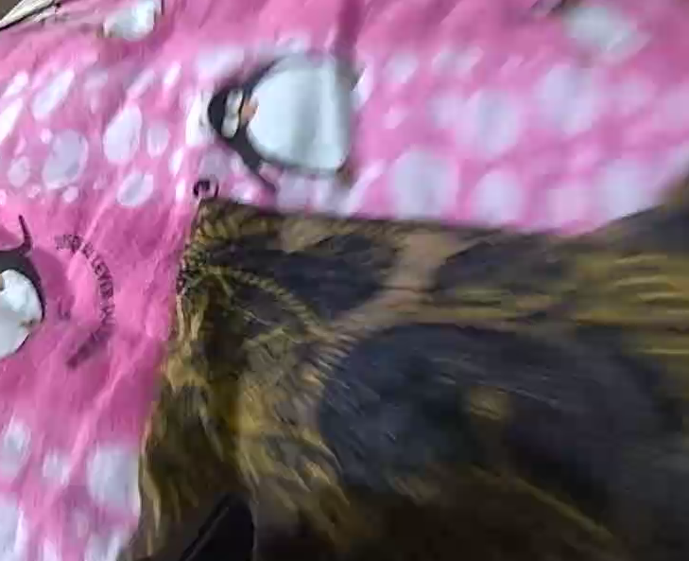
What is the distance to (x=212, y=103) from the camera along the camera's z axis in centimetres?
18.6

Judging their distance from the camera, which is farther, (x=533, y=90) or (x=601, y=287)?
(x=533, y=90)

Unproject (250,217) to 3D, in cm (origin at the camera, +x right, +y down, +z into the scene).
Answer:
(-2.7, -1.8, 16.1)

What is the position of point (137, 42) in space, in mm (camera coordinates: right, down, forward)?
(-87, -95, 209)

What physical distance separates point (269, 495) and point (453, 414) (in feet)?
0.148

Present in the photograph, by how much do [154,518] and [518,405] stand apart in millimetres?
89

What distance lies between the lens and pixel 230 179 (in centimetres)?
17.7

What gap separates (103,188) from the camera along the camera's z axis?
0.606ft

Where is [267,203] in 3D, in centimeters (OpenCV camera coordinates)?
(-2.3, -2.3, 17.2)

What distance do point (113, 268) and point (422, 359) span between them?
3.98 inches

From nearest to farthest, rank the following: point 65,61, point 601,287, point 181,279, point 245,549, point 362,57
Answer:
point 245,549 < point 601,287 < point 181,279 < point 362,57 < point 65,61

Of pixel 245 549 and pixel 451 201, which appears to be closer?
pixel 245 549

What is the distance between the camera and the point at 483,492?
0.114 m

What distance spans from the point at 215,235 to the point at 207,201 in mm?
12

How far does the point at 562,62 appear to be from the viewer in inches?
6.70

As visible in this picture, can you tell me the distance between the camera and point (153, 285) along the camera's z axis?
0.167 meters

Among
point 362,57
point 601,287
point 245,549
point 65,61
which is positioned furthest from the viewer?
point 65,61

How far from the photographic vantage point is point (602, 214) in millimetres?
149

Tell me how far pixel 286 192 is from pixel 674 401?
0.122 meters

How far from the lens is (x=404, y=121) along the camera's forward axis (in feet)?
0.566

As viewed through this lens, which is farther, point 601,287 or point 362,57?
point 362,57

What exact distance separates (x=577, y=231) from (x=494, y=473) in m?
0.070

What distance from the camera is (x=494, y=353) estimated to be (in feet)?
0.428
